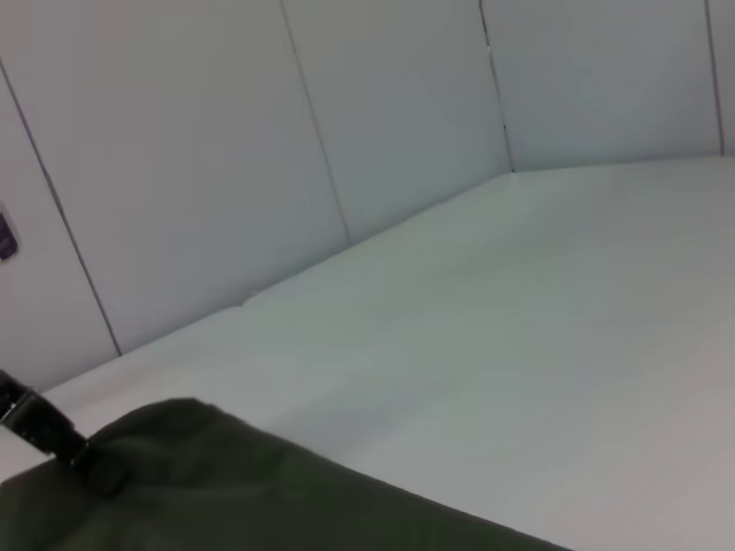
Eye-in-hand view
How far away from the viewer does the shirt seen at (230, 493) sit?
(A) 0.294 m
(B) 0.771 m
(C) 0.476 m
C
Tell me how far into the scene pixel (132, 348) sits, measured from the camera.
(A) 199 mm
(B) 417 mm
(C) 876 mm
C
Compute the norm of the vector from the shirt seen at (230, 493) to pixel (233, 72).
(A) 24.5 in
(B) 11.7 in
A
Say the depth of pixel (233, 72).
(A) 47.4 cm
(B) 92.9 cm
B
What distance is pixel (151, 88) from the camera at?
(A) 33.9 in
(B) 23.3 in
A
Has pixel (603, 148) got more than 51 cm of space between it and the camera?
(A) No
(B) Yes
B
